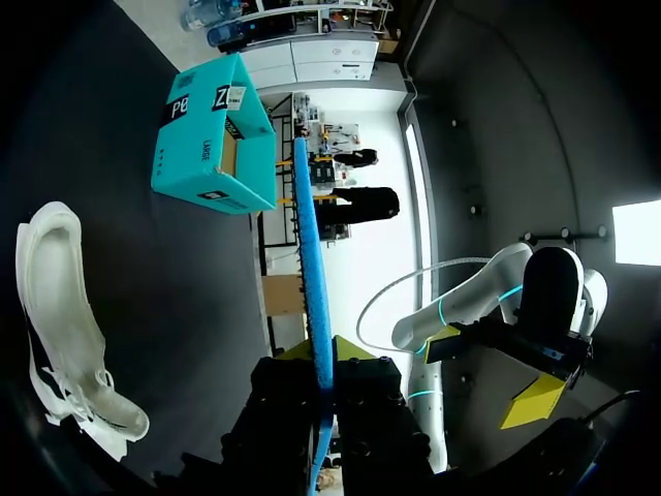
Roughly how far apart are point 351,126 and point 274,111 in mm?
1334

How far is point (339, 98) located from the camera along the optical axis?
2841 millimetres

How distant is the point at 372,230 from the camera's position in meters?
3.223

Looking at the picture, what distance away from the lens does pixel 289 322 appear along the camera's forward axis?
312.4 cm

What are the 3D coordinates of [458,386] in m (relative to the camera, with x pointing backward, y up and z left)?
(-2.863, -2.396, -2.325)

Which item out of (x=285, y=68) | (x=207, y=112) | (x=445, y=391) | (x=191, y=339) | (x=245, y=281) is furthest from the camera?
(x=445, y=391)

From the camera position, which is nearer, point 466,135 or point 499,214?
point 499,214

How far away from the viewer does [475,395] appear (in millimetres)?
2367

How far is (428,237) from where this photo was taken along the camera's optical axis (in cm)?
287.5

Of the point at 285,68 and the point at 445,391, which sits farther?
the point at 445,391

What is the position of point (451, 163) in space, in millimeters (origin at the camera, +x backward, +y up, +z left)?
(-2856, 1424, -1958)

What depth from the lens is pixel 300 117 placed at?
2.819 m

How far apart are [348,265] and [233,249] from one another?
260.2 cm

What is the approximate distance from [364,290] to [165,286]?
10.051ft

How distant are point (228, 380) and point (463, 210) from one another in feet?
11.492

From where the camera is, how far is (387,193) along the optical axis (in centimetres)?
210.4

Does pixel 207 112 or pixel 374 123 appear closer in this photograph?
pixel 207 112

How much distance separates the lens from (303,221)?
0.073 metres

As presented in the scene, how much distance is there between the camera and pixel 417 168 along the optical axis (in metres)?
2.886

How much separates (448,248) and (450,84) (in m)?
2.793

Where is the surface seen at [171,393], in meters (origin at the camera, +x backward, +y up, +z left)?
(-0.264, -0.261, 0.292)

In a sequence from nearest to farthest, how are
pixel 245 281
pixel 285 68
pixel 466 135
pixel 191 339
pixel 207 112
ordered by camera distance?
pixel 207 112, pixel 191 339, pixel 245 281, pixel 285 68, pixel 466 135

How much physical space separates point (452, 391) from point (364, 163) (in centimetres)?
402.3
